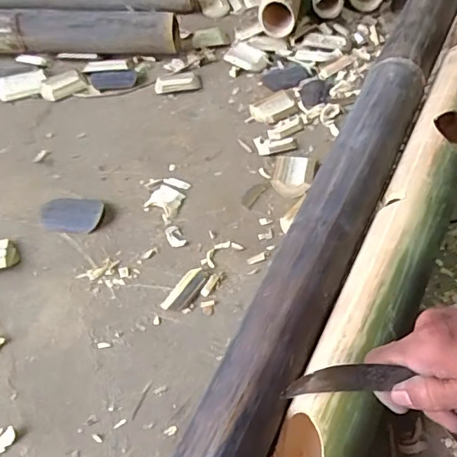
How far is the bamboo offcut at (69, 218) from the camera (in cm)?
55.5
